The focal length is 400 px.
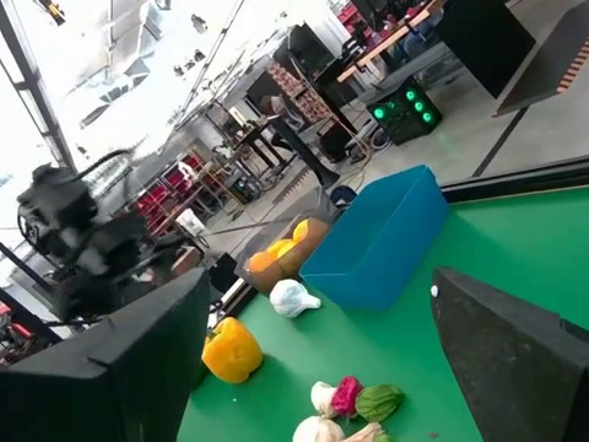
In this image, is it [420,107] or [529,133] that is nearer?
[529,133]

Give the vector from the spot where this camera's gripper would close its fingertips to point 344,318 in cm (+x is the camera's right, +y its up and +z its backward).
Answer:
(5.3, -10.2, -38.4)

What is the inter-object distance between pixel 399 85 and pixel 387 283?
10.664ft

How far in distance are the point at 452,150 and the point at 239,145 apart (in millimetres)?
2438

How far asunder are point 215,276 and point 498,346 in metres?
2.472

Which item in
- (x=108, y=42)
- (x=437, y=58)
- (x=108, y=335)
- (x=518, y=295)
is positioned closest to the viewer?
(x=108, y=335)

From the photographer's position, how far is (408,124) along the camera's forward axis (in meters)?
3.498

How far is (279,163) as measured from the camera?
15.036 ft

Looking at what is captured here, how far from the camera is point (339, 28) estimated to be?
4421mm

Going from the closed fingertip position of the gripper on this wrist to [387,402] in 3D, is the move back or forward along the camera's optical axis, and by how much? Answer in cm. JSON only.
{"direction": "forward", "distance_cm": 21.5}

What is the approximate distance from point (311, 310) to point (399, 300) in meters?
0.164

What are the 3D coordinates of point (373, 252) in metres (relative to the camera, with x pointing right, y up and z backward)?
(0.085, -0.034, -0.431)

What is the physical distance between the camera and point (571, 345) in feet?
0.216

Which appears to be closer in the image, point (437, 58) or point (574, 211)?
point (574, 211)

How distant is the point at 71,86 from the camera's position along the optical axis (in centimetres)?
393.4

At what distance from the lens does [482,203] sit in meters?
0.468

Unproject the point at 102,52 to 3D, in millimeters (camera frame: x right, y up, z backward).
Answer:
(-1988, 1745, -4031)

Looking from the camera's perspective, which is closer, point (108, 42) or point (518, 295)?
point (518, 295)

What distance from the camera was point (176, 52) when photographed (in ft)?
13.936

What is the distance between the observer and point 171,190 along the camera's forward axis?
4.305m

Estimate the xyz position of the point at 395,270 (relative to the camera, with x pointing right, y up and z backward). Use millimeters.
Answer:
(112, -55, -447)

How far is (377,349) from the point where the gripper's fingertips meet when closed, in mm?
325

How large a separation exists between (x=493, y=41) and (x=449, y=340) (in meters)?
3.542

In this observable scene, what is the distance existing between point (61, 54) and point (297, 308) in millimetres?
4195

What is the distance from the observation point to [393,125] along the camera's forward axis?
142.66 inches

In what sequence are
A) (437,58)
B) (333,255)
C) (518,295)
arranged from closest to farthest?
(518,295), (333,255), (437,58)

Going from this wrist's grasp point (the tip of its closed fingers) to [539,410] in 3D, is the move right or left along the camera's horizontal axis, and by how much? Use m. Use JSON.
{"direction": "right", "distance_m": 0.038}
